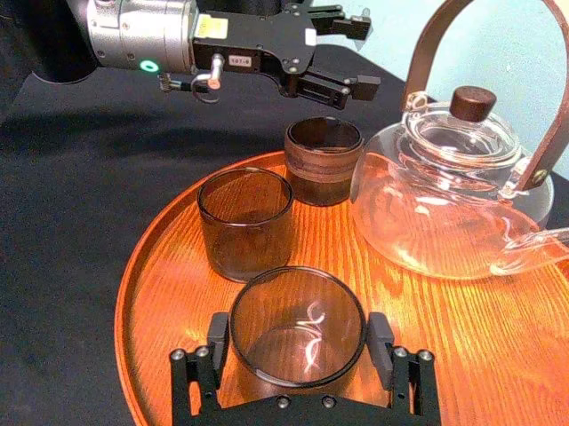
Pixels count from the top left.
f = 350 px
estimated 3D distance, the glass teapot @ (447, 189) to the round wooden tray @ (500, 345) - 10 centimeters.
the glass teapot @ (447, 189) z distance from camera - 23 centimeters.
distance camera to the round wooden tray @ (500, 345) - 22 centimeters.
